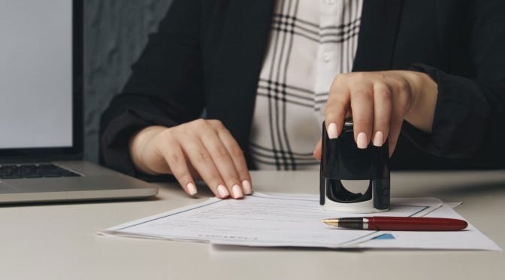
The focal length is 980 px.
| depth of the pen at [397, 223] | 89.0 cm |
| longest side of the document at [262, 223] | 31.9 cm |
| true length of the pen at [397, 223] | 13.3 cm |
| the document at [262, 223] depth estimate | 91.8 cm |
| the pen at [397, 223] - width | 1.1 cm |
